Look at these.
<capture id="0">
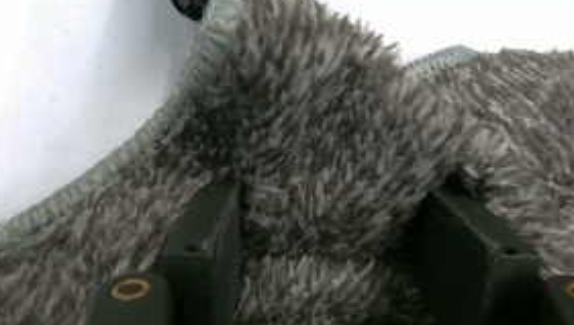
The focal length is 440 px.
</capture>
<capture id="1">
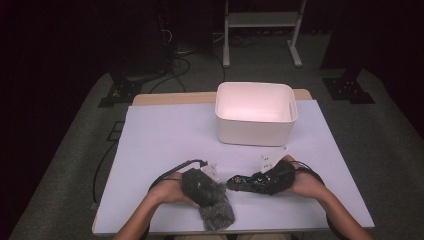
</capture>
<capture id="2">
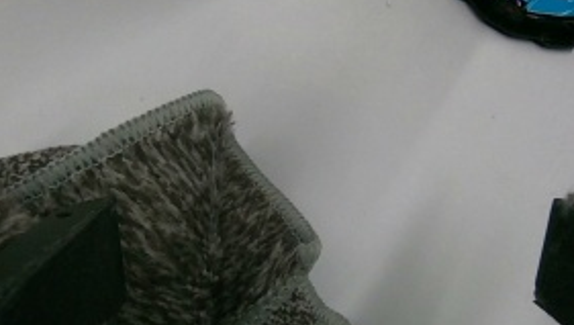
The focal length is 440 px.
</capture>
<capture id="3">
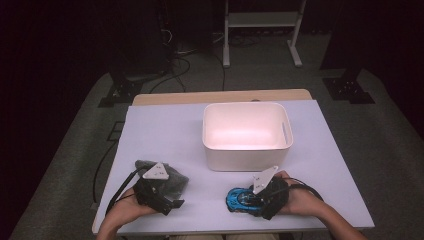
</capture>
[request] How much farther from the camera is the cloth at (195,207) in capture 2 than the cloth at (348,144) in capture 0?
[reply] 1.5 inches
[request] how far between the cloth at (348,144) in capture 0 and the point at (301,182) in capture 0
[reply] roughly 0.5 inches
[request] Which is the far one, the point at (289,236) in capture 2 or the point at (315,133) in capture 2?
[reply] the point at (315,133) in capture 2
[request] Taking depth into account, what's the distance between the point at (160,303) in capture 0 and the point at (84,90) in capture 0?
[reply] roughly 3.2 inches
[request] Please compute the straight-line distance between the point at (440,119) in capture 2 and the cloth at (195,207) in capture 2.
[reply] roughly 4.1 inches
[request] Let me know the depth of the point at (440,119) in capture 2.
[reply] roughly 7.0 inches
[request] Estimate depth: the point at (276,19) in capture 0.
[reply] roughly 3.4 inches
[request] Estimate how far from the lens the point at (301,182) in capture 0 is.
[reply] roughly 3.6 inches
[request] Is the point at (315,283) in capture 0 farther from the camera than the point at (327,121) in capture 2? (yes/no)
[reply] no
